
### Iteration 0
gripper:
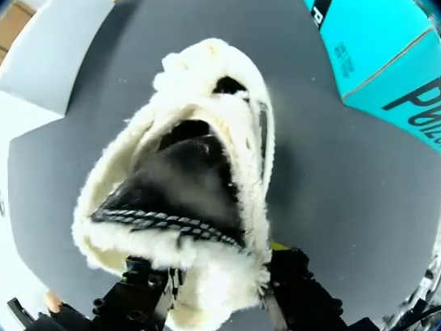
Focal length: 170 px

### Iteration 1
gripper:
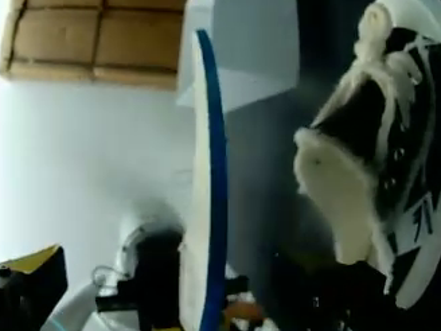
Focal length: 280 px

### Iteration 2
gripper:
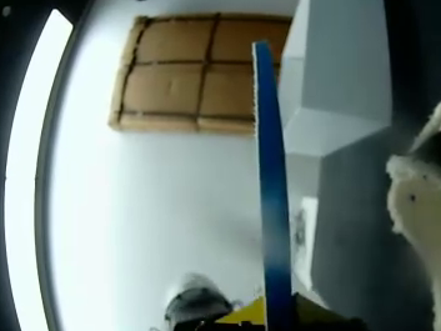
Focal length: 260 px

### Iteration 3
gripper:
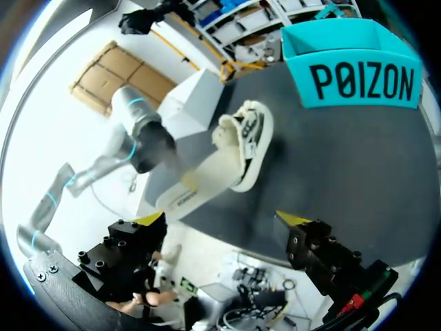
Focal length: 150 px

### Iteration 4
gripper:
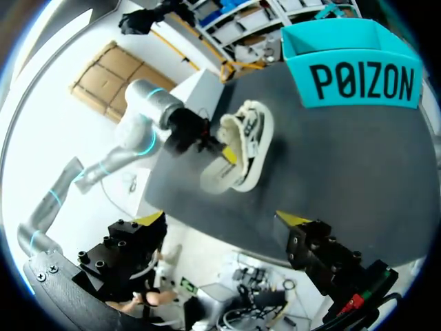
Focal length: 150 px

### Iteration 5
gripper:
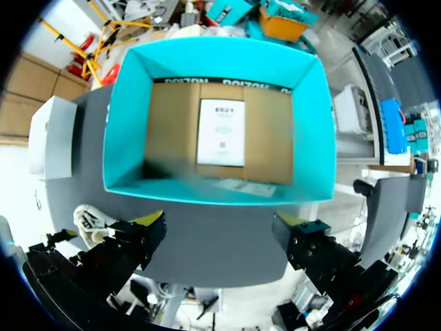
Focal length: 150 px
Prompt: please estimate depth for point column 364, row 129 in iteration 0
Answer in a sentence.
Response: The camera is 15 centimetres from point column 364, row 129 in iteration 0.

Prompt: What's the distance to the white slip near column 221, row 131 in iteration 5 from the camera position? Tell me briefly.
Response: 35 centimetres or so.

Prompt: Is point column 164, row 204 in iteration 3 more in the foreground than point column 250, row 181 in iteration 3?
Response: Yes

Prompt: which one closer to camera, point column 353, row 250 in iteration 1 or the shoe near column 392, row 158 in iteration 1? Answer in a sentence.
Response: Pretty sure it's the shoe near column 392, row 158 in iteration 1.

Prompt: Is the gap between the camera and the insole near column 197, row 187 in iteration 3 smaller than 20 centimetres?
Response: No

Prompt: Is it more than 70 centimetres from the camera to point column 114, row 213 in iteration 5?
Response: No

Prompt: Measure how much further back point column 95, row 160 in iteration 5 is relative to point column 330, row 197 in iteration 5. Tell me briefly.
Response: 15 centimetres behind.

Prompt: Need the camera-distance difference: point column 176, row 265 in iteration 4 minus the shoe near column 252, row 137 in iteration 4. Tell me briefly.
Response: Roughly 100 centimetres farther from the camera.

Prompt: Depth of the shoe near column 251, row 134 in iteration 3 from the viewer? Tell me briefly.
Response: Approximately 32 centimetres.

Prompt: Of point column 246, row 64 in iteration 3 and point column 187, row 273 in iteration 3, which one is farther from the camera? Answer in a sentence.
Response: Point column 246, row 64 in iteration 3 is further.

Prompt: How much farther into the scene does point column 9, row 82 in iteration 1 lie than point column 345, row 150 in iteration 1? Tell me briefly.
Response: About 115 centimetres.

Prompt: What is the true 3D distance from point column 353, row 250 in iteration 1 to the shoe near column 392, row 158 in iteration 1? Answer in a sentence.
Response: It's about 10 centimetres.

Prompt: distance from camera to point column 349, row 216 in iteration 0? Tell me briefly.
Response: Roughly 14 centimetres.

